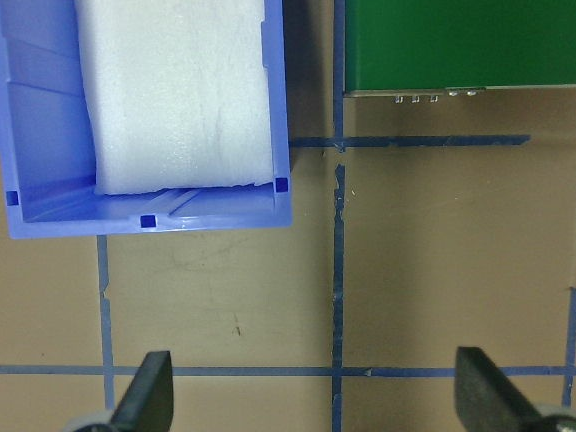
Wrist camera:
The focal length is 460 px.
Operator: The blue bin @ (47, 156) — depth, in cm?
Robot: Around 36 centimeters
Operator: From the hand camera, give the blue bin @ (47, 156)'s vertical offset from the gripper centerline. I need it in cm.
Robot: Up by 6 centimeters
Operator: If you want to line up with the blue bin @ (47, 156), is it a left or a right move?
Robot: Left
